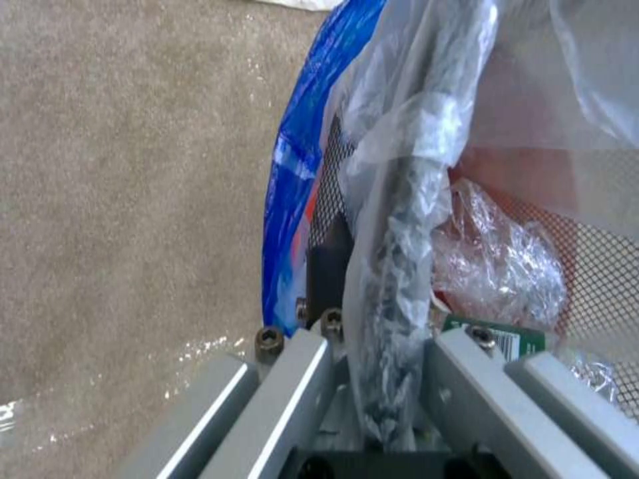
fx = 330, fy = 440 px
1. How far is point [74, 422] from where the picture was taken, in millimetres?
Looks like 347 mm.
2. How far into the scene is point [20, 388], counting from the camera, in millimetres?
The camera is 332 mm from point [20, 388].
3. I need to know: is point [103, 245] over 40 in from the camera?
no
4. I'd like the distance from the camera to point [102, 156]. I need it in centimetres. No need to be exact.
Depth: 38 cm.
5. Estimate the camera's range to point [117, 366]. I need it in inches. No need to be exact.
Maybe 14 in.
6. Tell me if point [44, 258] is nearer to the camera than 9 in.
no
